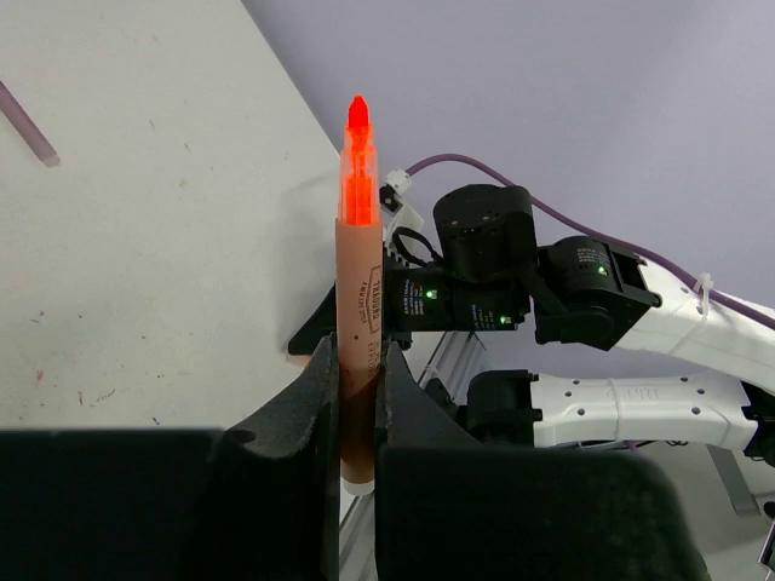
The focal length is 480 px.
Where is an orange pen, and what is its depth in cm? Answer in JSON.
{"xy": [359, 223], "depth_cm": 10.4}
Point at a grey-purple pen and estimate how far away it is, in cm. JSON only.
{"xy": [36, 136], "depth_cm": 34.9}
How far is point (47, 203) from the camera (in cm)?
33.8
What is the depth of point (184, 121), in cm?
48.0
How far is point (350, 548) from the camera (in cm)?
8.5
